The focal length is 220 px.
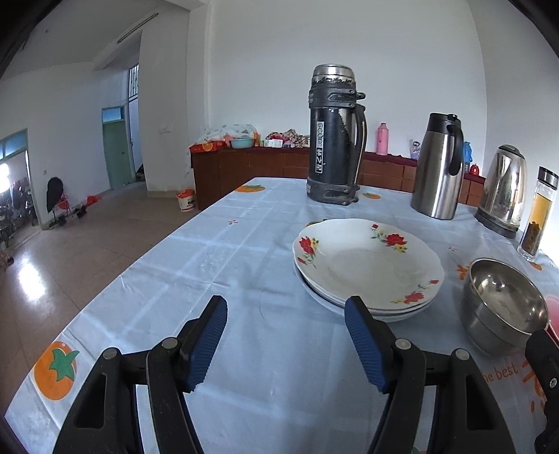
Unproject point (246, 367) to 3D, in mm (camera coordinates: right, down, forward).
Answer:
(-28, 113, 151)

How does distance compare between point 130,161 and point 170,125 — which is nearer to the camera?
point 170,125

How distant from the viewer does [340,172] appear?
1.538 feet

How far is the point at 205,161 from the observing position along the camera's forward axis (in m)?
2.465

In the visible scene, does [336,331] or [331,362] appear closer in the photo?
[331,362]

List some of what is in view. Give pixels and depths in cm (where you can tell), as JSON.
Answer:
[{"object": "black thermos", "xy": [334, 135], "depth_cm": 43.9}, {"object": "glass tea bottle", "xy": [539, 214]}, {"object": "electric kettle", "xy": [503, 190]}, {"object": "low wooden cabinet", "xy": [246, 167], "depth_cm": 235.7}, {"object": "steel jug", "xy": [438, 167], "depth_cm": 40.1}]

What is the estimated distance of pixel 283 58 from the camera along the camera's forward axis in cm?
206.9

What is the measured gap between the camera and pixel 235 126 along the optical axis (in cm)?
248.8

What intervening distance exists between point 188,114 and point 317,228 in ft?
10.479

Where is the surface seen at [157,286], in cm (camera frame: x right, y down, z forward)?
(-15.4, 7.3, 24.1)

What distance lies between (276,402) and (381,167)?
7.134ft

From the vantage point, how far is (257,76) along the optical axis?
2.252 m

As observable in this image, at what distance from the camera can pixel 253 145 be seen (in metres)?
2.494

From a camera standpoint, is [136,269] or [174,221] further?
[174,221]

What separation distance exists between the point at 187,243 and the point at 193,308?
6.01 inches

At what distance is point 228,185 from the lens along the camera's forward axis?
252.6cm

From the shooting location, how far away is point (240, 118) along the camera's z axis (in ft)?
8.390

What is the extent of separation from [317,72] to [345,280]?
44.2cm
